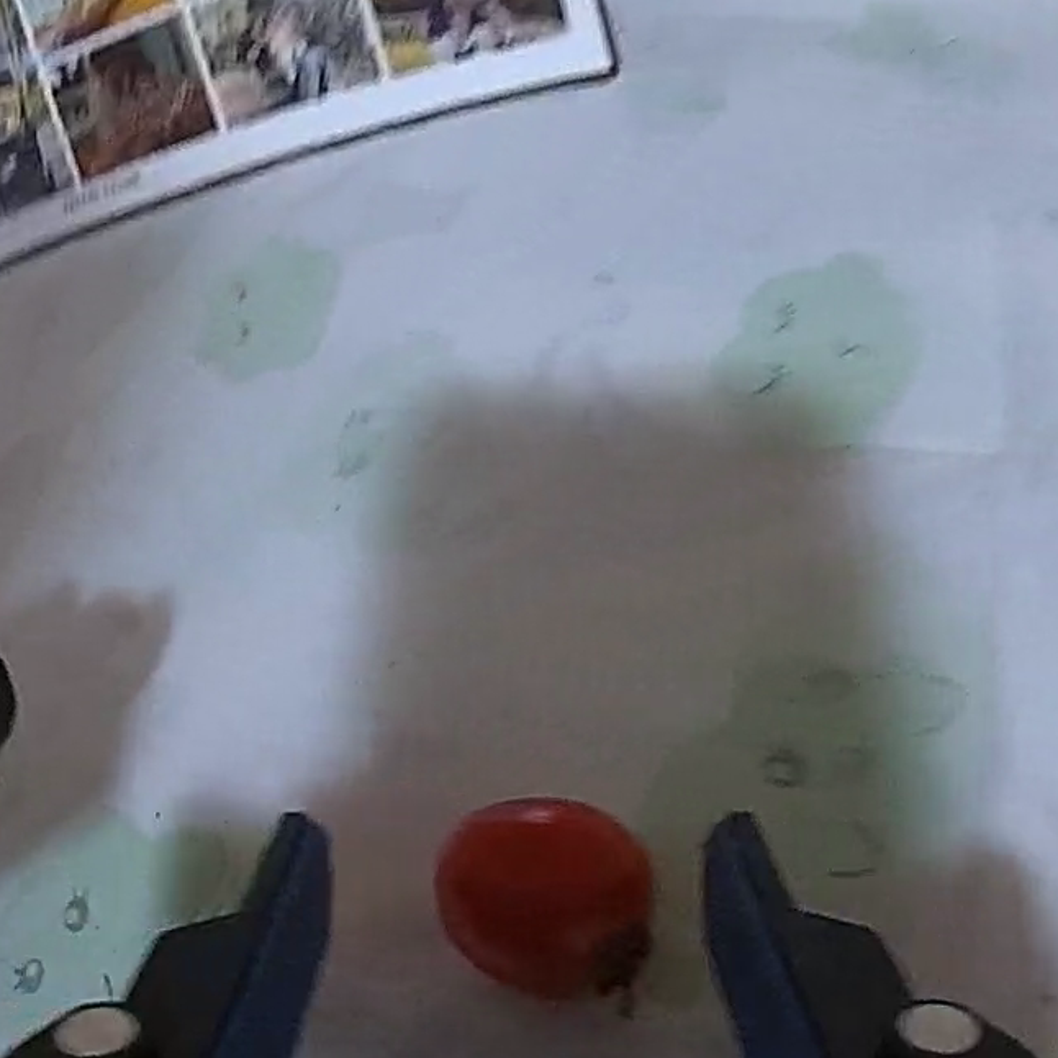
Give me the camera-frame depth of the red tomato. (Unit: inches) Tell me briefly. Maybe 4.7in.
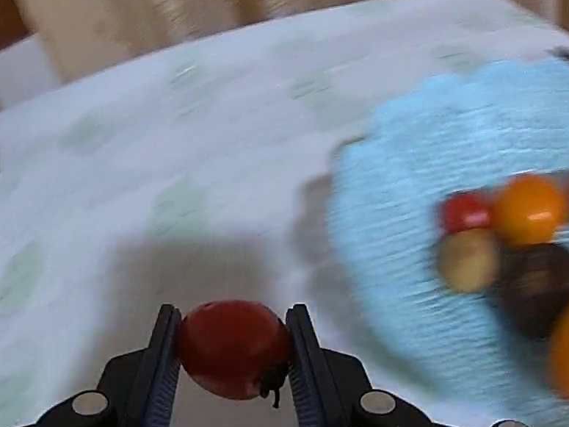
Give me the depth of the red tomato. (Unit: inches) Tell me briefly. Maybe 4.1in.
